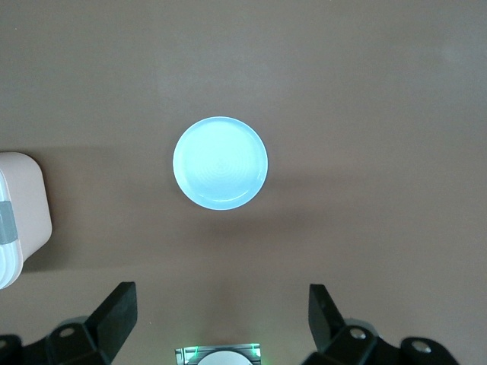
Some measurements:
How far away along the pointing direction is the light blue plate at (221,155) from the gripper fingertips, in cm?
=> 43.1 centimeters
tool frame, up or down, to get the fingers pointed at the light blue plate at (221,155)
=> Up
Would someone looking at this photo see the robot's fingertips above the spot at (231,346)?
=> Yes
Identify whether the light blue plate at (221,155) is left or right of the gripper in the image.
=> Left
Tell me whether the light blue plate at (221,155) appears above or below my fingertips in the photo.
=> Above
